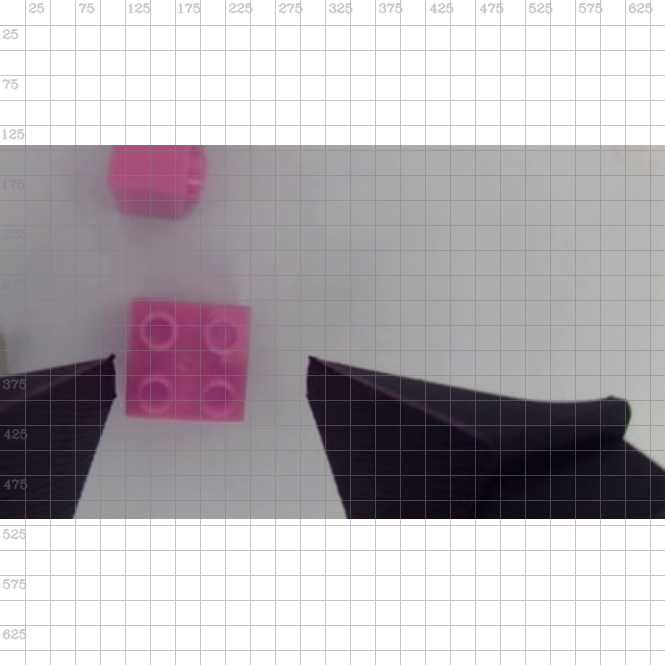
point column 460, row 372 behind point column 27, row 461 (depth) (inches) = 4.0
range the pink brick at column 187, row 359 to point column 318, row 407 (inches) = 1.5
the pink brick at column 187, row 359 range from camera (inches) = 4.1
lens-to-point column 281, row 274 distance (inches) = 5.2
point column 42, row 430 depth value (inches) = 2.5
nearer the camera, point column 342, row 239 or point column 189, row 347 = point column 189, row 347
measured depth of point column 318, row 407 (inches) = 4.5
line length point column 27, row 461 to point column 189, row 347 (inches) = 2.0
